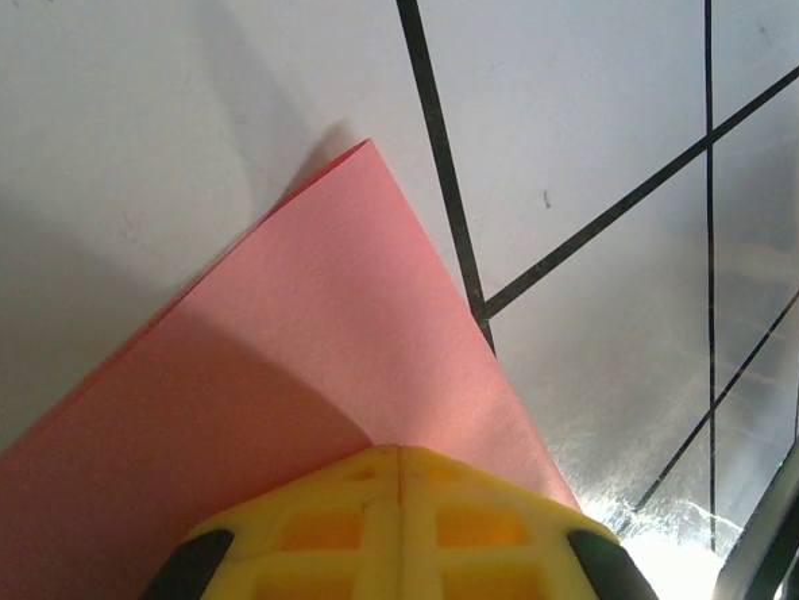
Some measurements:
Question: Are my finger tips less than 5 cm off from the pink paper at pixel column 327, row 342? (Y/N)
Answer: Y

